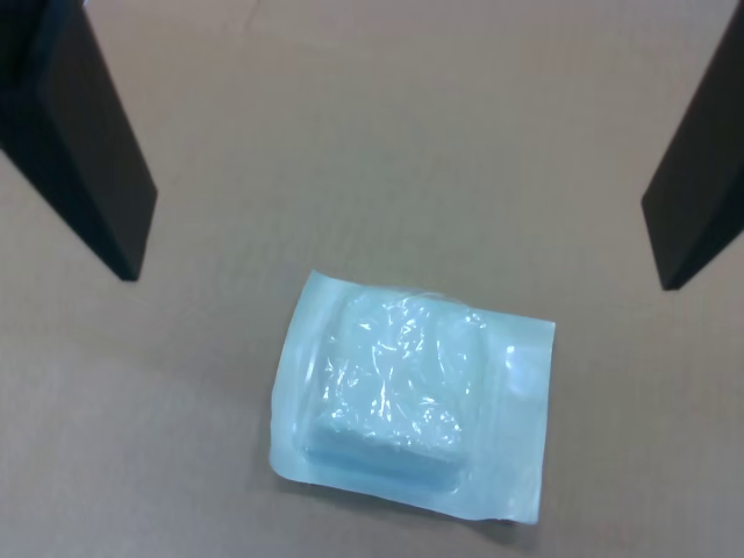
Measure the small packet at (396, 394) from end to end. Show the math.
Real size ≈ 8.8 cm
Opposite edges: (279, 368), (546, 428)
Size in the image = sqrt((546 - 279)^2 + (428 - 368)^2) = 274 px
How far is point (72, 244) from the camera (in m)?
0.26
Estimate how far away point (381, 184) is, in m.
0.28
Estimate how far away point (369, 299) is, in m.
0.22
